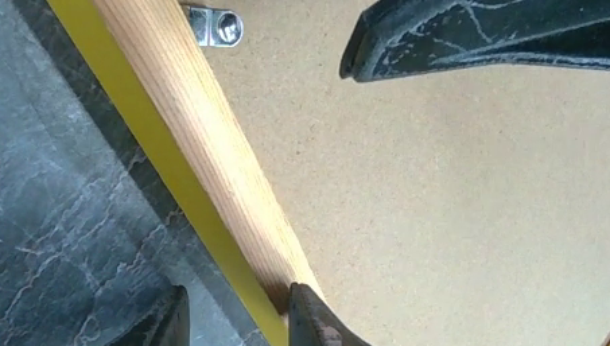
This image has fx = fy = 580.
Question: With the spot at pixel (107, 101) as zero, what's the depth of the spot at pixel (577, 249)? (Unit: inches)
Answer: 7.4 inches

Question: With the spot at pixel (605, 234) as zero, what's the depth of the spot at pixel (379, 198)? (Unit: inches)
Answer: -5.5 inches

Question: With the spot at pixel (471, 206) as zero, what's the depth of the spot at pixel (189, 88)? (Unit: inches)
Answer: -4.6 inches

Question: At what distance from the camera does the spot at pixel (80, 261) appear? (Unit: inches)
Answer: 4.9 inches

